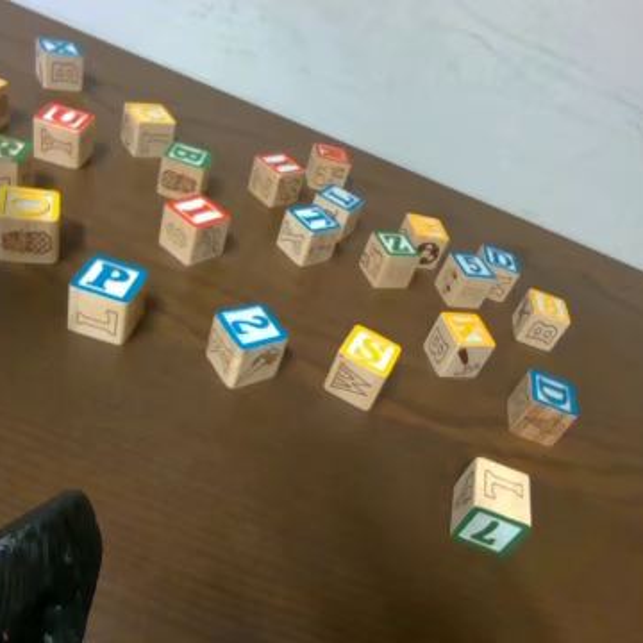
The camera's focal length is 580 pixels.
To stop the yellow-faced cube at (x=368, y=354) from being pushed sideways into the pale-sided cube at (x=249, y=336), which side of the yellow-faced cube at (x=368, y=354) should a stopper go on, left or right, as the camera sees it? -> left
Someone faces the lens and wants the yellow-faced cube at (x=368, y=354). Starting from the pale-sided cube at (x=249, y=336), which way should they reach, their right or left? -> left
